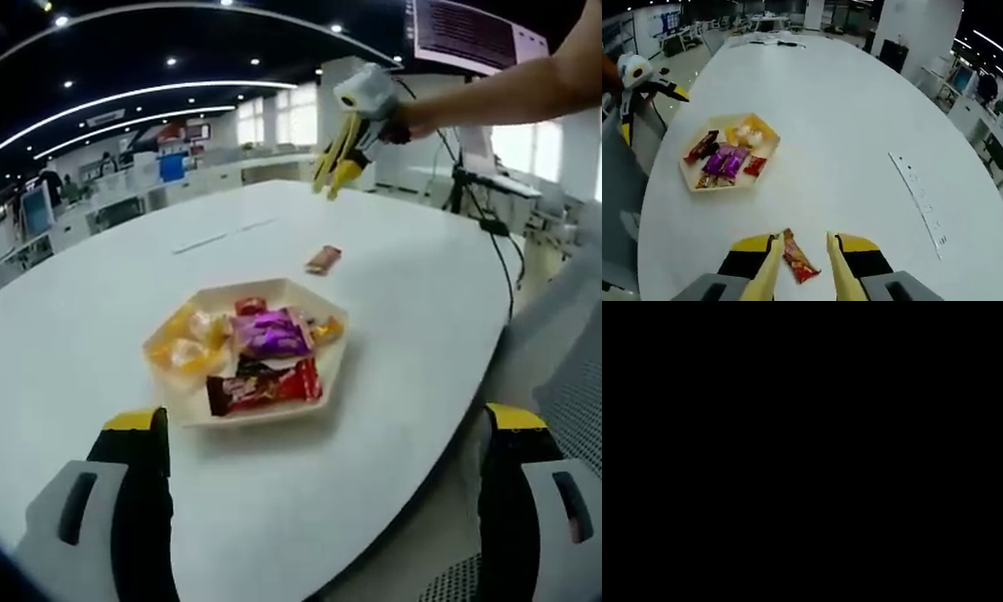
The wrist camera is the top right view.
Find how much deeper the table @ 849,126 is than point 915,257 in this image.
23.0 cm
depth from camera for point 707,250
20.0 cm
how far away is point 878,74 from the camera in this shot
83.7 cm
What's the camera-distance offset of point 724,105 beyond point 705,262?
26.8 cm
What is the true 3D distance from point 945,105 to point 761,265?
333.2 cm
